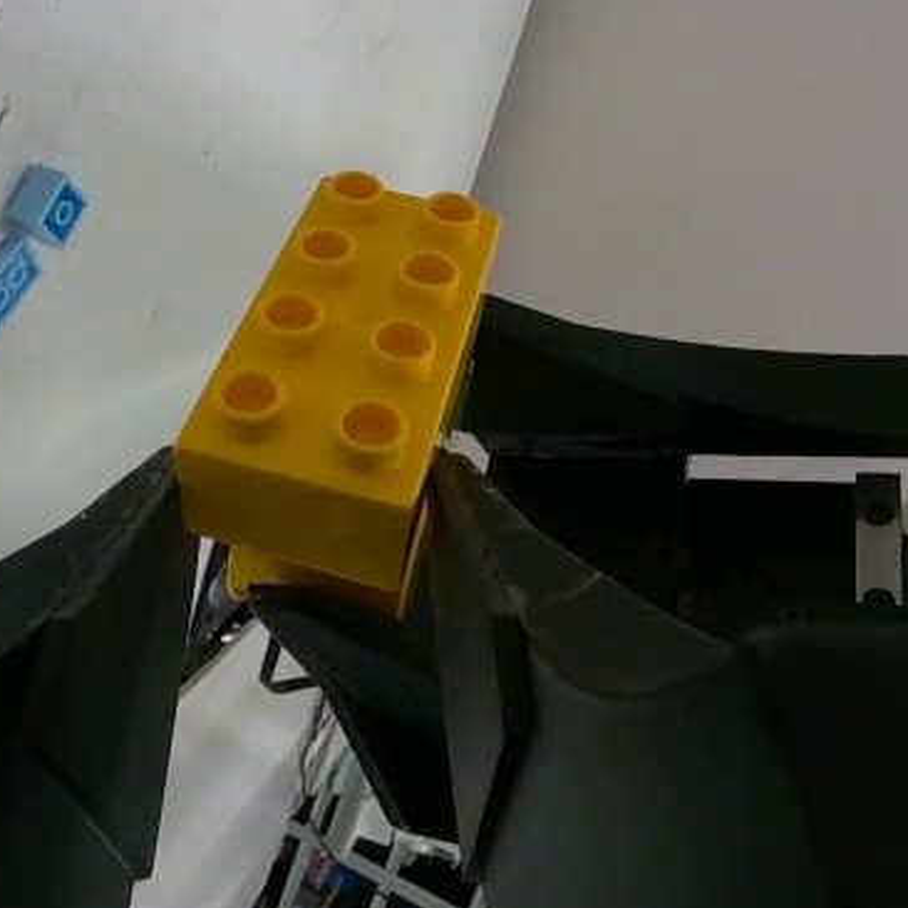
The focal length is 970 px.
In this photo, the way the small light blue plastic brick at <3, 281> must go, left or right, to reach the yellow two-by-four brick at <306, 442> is right.
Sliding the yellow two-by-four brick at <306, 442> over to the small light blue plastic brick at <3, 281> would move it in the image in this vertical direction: up.
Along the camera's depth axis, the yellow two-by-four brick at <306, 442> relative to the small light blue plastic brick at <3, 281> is closer.
